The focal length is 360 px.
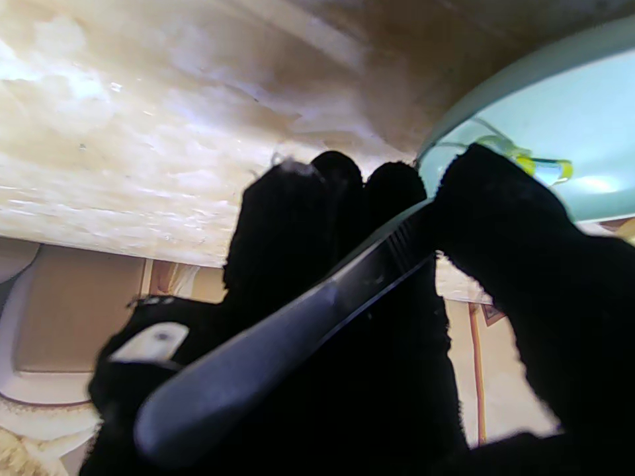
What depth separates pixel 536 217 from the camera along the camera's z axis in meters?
0.07

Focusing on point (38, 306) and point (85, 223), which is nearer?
point (85, 223)

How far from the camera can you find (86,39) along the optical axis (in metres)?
0.10

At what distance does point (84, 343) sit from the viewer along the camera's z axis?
305 mm

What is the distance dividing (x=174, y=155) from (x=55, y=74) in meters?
0.05

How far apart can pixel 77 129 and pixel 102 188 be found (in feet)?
0.21

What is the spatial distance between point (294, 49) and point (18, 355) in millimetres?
322

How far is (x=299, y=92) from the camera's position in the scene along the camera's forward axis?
0.365 ft

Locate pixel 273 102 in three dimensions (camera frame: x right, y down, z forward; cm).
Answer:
(-1.4, -4.4, 11.7)

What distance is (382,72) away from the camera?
0.10 meters

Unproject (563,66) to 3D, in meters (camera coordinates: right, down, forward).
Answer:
(0.047, -0.033, 0.067)

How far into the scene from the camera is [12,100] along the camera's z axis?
12.7 cm

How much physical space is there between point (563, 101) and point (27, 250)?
38.7 cm

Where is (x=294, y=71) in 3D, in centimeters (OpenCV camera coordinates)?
(-0.6, -4.7, 10.3)

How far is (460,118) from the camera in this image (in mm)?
83

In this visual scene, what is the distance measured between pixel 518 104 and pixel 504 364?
525 mm

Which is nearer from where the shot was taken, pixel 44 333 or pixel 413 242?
pixel 413 242

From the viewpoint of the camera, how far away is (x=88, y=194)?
0.21m

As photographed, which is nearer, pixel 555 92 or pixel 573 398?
pixel 573 398

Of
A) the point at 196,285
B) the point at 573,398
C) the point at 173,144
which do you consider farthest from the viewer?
the point at 196,285

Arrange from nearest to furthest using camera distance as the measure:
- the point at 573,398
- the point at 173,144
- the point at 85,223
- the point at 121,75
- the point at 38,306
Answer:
the point at 573,398, the point at 121,75, the point at 173,144, the point at 85,223, the point at 38,306

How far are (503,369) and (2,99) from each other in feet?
1.95

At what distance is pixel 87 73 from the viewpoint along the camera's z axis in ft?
0.36
